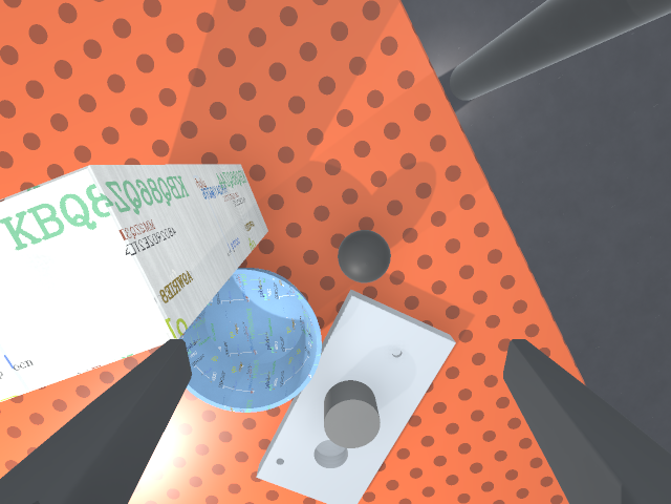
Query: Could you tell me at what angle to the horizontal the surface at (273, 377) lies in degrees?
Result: 73°
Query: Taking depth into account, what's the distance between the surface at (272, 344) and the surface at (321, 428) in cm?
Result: 9.1 cm
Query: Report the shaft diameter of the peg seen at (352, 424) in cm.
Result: 4.7 cm
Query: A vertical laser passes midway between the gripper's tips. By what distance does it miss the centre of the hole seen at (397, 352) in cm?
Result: 12.1 cm
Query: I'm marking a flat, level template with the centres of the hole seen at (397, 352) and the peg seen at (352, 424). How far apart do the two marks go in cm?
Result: 6.5 cm
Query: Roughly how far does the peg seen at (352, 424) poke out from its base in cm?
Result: 2.8 cm
